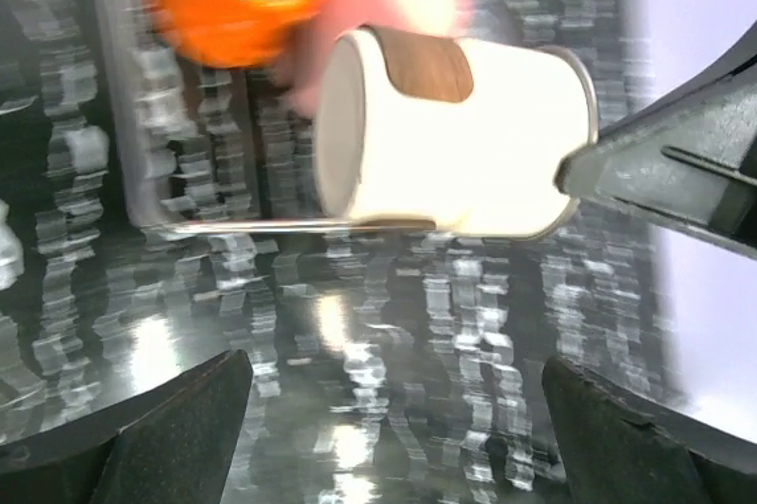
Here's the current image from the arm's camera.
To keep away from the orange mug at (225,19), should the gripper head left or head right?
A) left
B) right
B) right
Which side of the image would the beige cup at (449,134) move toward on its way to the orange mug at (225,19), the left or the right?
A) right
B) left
B) left
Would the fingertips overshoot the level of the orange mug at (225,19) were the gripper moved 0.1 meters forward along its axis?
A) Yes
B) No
B) No
